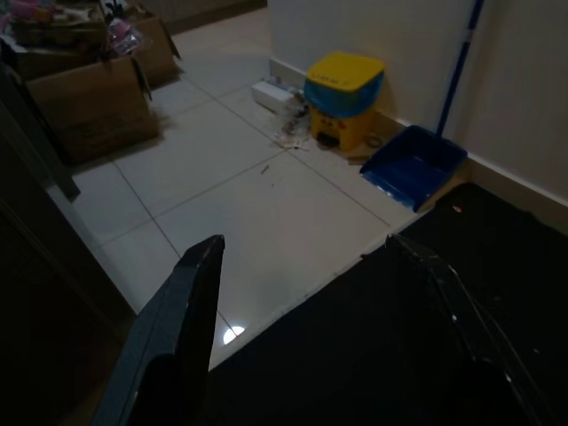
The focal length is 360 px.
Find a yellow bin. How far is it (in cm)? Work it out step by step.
Position in the image: (343, 82)
Edges: (304, 93), (374, 107)
Apparent size = sqrt((374 - 304)^2 + (107 - 93)^2) = 71 px
Actual size ≈ 24.7 cm
Distance = focal length * actual size / apparent size = 360 * 24.7 / 71 = 125.2 cm
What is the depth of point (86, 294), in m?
0.63
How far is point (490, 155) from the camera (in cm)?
110.1
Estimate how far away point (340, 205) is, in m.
1.16
